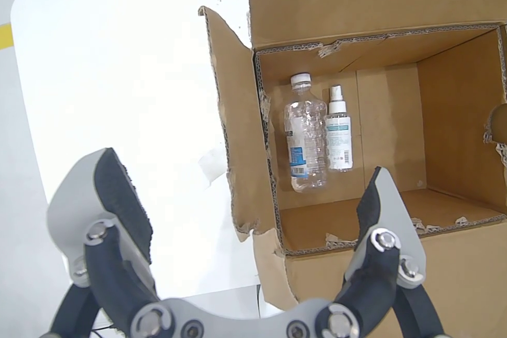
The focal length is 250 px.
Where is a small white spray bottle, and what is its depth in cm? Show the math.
Pixel: (340, 133)
Edges: (336, 85), (340, 171)
Apparent size = sqrt((340 - 336)^2 + (171 - 85)^2) = 86 px
True size: about 13.9 cm
Distance = focal length * true size / apparent size = 250 * 13.9 / 86 = 40.4 cm
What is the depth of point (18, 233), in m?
0.53
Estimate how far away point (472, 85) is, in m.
0.33
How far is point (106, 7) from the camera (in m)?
0.41
